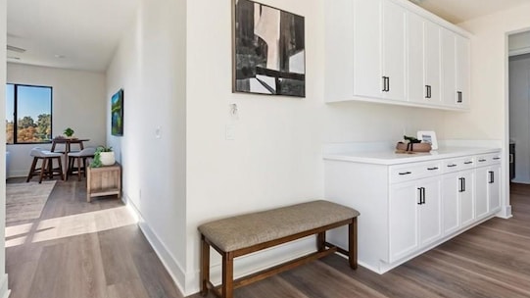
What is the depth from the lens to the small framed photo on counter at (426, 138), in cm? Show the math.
Edge pixels: (417, 137), (436, 137)
Real size across the line of sight ~ 22.5 cm
Size in the image = 436 - 417 = 19 px
Focal length ~ 260 px
Depth = focal length * real size / size in the image = 260 * 22.5 / 19 = 307.9 cm
